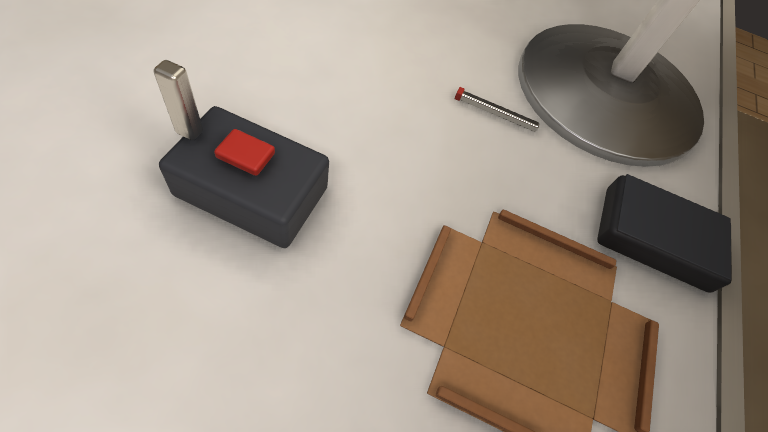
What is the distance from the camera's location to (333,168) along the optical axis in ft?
1.47

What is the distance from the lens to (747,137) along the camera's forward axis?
0.63 m

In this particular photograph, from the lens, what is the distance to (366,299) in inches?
15.03

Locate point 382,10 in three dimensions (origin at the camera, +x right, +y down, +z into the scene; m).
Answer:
(-0.002, -0.272, 0.591)

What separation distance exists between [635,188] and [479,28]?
29.9cm

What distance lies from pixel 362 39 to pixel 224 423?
44.5 centimetres

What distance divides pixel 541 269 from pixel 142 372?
0.34 meters

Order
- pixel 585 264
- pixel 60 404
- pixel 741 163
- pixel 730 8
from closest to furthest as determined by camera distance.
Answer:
pixel 60 404, pixel 585 264, pixel 741 163, pixel 730 8

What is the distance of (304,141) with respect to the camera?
0.46m

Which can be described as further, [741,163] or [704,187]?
[741,163]

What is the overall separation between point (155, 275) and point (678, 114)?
1.949 ft

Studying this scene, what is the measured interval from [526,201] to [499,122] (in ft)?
0.35

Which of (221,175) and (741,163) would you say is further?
(741,163)

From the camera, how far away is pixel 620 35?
2.025ft

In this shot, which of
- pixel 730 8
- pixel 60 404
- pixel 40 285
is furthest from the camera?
pixel 730 8

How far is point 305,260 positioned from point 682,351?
0.35 metres

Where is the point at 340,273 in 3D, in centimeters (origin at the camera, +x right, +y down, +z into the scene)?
(-3.8, 5.0, 39.0)

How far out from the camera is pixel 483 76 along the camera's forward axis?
55.4 cm

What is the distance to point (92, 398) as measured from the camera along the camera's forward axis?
1.029ft

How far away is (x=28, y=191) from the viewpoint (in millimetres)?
386

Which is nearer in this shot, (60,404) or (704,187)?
(60,404)

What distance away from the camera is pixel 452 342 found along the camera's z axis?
0.37 metres

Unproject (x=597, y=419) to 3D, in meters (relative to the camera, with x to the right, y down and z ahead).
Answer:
(0.170, 0.162, 0.356)
